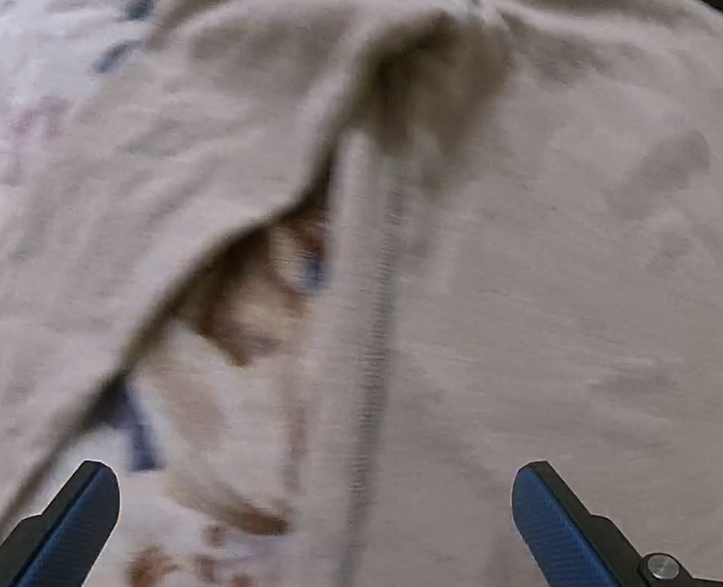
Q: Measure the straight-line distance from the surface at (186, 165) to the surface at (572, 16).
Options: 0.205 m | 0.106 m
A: 0.205 m
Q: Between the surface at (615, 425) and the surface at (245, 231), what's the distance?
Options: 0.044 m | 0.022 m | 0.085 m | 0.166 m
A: 0.166 m
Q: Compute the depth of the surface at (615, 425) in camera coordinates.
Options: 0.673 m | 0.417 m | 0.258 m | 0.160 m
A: 0.160 m
